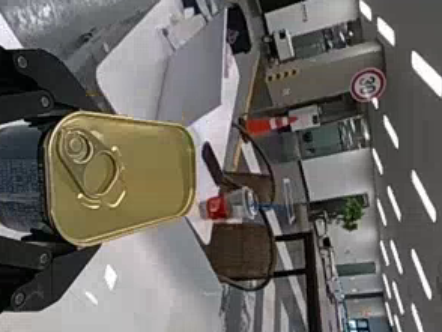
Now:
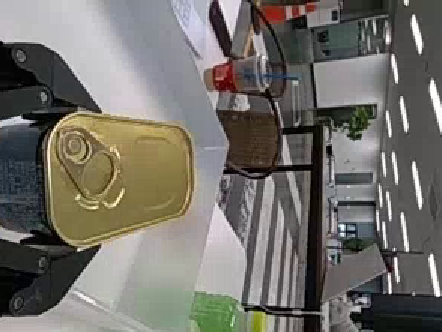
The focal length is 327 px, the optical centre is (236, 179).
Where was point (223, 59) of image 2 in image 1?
[215, 189]
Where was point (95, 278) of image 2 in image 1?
out of view
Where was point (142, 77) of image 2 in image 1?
[149, 244]
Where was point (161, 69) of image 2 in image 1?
[165, 238]
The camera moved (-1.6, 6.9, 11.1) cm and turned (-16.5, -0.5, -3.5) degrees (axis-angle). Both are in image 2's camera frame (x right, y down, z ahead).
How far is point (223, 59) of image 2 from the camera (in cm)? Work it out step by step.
Same point in image 1: (215, 189)
Lens distortion: small
Corrected for the turn = (215, 189) rotated by (16.5, 0.5, 3.5) degrees = (220, 92)
Parallax in y = 92 - 59 = 33 px
Pixels from centre = 92 - 179 = -87 px
Depth = (focal length * move down - pixels from centre * move ahead) / parallax = (327 * 6.9 - (-87) * 11.1) / 33 = (2256.3 - (-965.7)) / 33 = 3222 / 33 = 97.6 cm
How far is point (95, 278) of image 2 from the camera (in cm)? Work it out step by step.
Same point in image 1: out of view, so can't triangulate
Depth ≈ 32.4 cm
